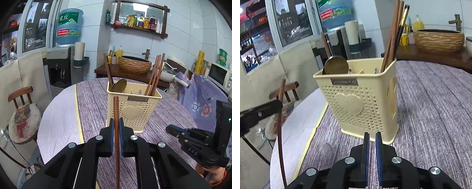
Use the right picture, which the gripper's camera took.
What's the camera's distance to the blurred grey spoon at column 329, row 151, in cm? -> 25.6cm.
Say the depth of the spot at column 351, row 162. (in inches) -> 3.0in.
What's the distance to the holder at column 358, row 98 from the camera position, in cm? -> 19.6cm.
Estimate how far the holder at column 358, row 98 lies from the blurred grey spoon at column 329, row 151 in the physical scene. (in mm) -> 150mm.
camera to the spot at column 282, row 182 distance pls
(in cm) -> 19.9cm.
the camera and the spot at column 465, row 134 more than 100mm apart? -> Yep.
